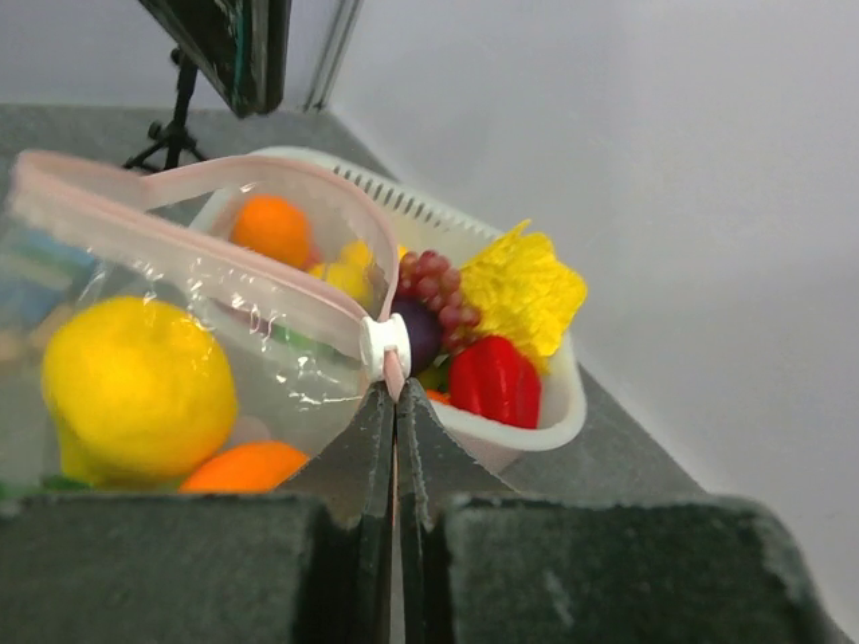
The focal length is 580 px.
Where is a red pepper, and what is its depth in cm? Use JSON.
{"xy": [494, 381], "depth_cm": 46.1}
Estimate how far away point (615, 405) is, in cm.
75.1
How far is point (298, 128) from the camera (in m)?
0.929
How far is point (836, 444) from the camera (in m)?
0.621
